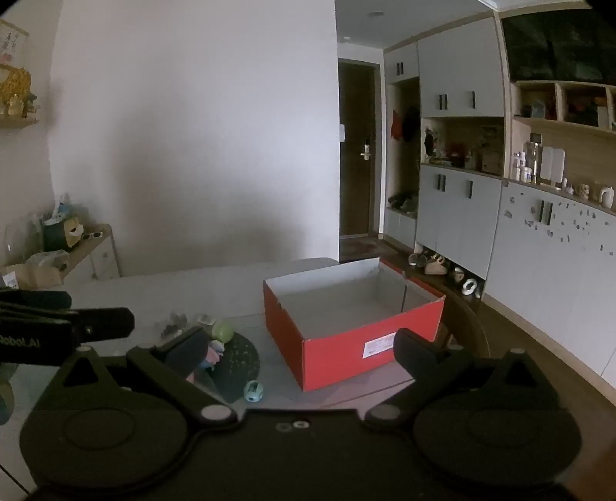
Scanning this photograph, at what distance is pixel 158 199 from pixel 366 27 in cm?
247.4

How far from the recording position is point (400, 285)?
0.590 meters

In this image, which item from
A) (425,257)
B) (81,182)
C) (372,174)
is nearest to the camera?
(81,182)

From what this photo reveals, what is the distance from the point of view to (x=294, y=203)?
1558mm

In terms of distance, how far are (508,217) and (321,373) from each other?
6.448 feet

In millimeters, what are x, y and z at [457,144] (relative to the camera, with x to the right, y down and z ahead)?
(1505, -1163, 2319)

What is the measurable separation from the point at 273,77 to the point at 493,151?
1.807 meters

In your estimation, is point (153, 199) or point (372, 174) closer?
point (153, 199)

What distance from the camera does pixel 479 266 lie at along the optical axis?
200.3 centimetres

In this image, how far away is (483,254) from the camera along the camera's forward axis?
6.383 ft

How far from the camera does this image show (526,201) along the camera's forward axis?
4.829 feet

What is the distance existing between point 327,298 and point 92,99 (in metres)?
1.525

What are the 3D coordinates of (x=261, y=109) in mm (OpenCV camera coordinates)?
(-212, -794, 1314)

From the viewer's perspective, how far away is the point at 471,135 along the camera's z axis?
211.9 cm

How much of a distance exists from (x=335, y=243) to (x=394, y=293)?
1131 mm

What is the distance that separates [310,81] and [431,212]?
1.752 m

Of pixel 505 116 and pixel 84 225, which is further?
pixel 505 116

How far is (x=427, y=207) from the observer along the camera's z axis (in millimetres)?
2546

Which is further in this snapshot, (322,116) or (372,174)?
(372,174)

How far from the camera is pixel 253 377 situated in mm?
459

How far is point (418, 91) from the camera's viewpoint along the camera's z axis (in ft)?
8.455

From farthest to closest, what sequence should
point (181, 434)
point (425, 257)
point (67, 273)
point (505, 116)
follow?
point (425, 257)
point (505, 116)
point (67, 273)
point (181, 434)

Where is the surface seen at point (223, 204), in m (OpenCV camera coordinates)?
(-0.416, -0.314, 1.450)
